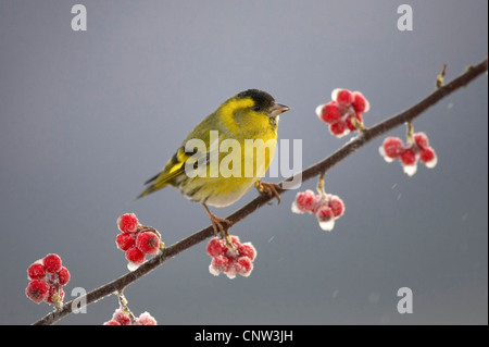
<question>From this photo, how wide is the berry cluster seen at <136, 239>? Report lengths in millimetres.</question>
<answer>27</answer>
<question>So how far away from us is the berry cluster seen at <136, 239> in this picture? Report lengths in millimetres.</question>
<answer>422</answer>
